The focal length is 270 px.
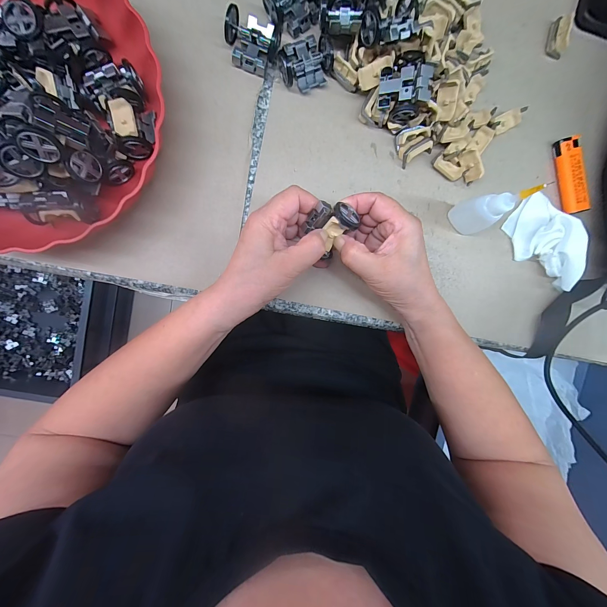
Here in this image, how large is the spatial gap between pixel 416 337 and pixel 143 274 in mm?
282

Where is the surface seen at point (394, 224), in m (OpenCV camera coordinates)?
(0.076, -0.066, 0.225)

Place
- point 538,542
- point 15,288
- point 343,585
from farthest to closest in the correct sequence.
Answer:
point 15,288
point 538,542
point 343,585

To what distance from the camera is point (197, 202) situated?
0.27 metres

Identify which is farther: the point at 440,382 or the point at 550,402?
the point at 550,402

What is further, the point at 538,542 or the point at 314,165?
the point at 314,165

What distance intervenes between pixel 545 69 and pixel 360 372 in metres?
0.40

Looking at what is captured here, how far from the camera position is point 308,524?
147mm

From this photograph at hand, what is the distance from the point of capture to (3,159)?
0.20 m

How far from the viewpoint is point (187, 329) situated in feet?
0.75

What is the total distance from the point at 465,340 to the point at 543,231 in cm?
15.4

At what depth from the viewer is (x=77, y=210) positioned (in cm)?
23.8

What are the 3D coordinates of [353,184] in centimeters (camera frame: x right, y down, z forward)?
(5.3, -12.6, 28.4)

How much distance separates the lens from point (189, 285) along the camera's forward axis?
0.28 meters

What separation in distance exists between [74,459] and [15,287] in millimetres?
952

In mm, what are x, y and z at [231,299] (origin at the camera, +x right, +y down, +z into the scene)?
(-59, -3, 219)

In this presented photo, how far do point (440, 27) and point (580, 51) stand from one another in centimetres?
16.7

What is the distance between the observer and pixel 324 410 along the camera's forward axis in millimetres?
227

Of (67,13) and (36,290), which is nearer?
(67,13)

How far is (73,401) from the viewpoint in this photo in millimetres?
229

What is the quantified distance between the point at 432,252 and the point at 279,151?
195mm

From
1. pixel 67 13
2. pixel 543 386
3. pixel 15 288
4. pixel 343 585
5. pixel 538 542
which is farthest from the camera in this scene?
pixel 15 288

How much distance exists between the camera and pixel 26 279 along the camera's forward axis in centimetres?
82.6
